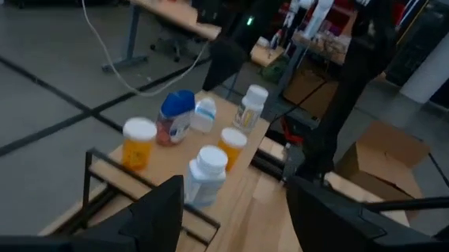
(1) How far must I push the gripper forward so the fingertips line up with the white bottle located at 204,178?
Options: 374 millimeters | 108 millimeters | 201 millimeters | 694 millimeters
Solution: 201 millimeters
(2) is the white bottle located at 204,178 left of the jaws
Options: Yes | No
Solution: Yes
